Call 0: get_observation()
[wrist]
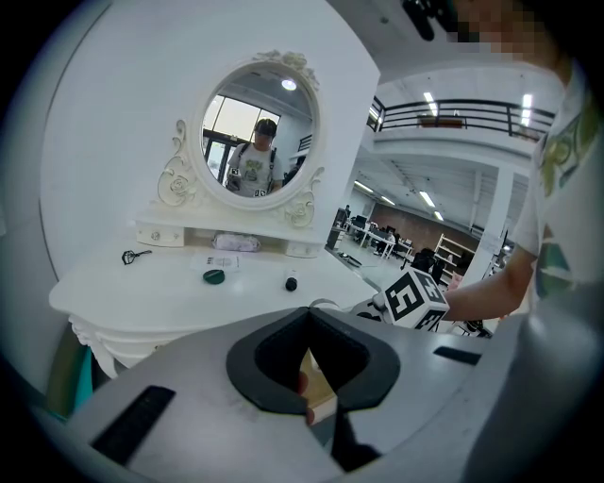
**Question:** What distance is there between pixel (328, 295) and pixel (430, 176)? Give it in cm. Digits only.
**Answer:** 427.2

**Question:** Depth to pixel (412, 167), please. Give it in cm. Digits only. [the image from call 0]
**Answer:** 274.2

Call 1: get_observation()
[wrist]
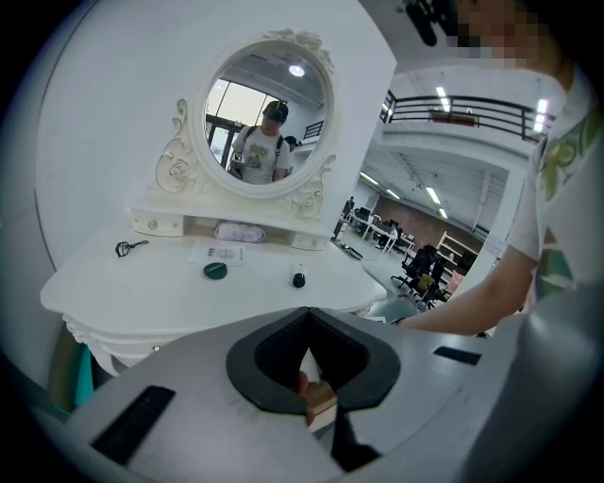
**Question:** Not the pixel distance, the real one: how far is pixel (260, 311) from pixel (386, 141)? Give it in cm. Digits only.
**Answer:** 346.8

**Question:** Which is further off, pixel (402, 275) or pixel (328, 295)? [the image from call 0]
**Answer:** pixel (328, 295)

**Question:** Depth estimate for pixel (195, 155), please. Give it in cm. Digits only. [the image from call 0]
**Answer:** 38.5

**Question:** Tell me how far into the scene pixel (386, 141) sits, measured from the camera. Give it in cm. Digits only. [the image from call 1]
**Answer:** 232.6

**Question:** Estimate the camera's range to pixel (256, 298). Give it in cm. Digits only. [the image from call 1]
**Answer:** 28.7

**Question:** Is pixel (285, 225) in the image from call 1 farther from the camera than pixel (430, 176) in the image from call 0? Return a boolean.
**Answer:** false

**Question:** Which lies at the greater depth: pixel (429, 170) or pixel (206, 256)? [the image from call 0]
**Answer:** pixel (429, 170)

